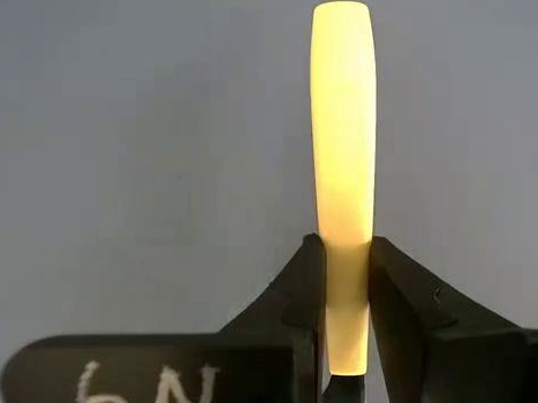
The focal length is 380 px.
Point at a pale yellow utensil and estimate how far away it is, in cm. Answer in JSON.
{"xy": [341, 51], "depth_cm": 8.0}
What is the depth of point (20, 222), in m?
0.132
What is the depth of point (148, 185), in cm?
13.8
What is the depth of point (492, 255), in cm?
14.4
